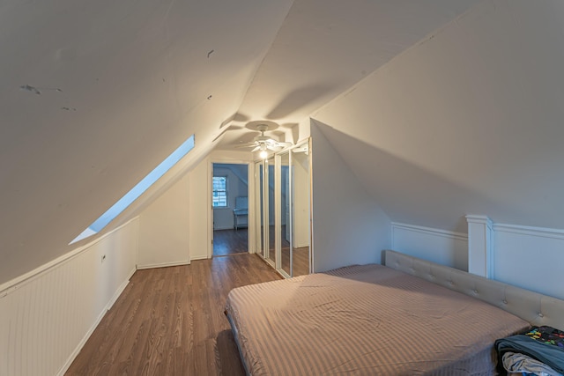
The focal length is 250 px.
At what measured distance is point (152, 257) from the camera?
4164 mm

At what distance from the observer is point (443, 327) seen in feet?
5.64

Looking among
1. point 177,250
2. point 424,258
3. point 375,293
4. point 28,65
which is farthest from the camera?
point 177,250

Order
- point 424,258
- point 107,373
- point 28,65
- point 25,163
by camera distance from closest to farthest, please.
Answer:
point 28,65
point 25,163
point 107,373
point 424,258

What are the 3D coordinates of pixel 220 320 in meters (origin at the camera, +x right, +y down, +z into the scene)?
(-0.63, 1.36, 2.53)

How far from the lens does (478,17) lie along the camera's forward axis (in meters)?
1.13

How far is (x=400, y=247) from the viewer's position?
3.25 metres

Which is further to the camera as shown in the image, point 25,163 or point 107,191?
point 107,191

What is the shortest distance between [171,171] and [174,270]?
216 cm

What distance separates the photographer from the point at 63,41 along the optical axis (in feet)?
1.28

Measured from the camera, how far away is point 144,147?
129 cm

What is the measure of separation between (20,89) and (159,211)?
4184 mm

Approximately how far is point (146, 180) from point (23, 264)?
4.28 feet

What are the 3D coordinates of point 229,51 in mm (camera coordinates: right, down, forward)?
(-230, -600, 1077)

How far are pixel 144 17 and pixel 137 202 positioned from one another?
238 centimetres

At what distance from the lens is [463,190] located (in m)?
2.12

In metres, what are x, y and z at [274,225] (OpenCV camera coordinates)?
(-0.13, 0.66, 4.24)

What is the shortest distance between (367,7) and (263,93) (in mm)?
1122

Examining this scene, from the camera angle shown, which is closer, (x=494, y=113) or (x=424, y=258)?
(x=494, y=113)

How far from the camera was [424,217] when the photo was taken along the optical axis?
2.81m

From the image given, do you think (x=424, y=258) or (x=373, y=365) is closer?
(x=373, y=365)

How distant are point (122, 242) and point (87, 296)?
1.19m

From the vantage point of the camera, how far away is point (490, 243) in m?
2.25
